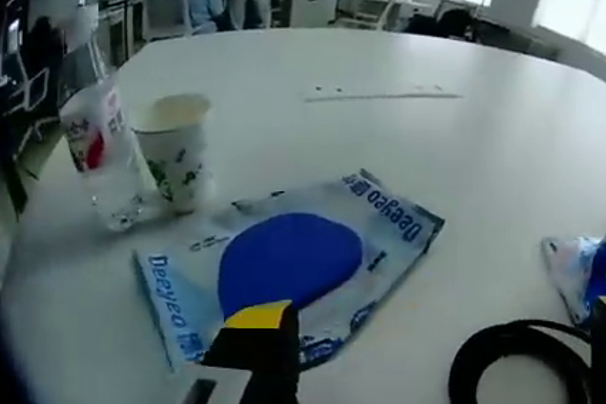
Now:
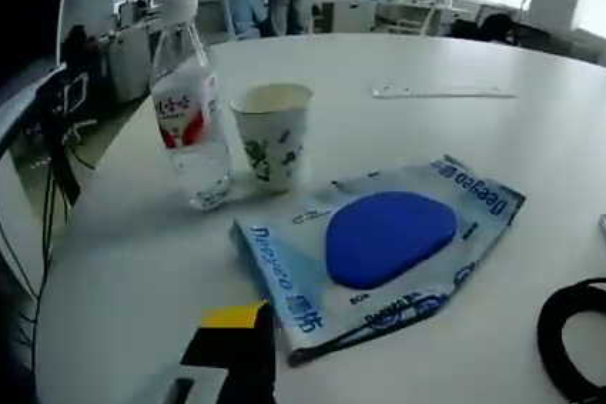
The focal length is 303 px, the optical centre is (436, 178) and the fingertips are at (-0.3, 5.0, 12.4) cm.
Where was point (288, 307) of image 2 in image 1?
[180, 346]
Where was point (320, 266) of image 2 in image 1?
[213, 301]
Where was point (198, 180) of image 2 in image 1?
[109, 202]
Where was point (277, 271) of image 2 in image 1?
[170, 306]
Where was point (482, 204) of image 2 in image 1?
[394, 228]
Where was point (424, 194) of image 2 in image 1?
[329, 217]
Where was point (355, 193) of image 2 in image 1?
[256, 215]
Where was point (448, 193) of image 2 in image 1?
[357, 215]
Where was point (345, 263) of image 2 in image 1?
[236, 299]
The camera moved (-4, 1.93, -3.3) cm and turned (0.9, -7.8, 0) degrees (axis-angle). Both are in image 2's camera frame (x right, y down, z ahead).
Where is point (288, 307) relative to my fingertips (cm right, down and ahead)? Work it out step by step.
In image 1: (180, 346)
Lens distortion: too large to triangulate
Depth ~ 15.0 cm
Right of the camera ~ -8.6 cm
Down from the camera ~ 7.6 cm
From the fingertips = (right, down, depth) - fingertips = (-8.6, 7.6, 15.0) - (-0.3, 5.0, 12.4) = (-8.3, 2.6, 2.6) cm
Would closing now pinch that exact spot? no
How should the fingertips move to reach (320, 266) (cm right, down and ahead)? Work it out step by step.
In image 1: (213, 301)
Lens distortion: too large to triangulate
Depth ~ 18.6 cm
Right of the camera ~ -7.8 cm
Down from the camera ~ 5.9 cm
From the fingertips = (right, down, depth) - fingertips = (-7.8, 5.9, 18.6) - (-0.3, 5.0, 12.4) = (-7.5, 0.9, 6.2) cm
Would closing now pinch that exact spot? no
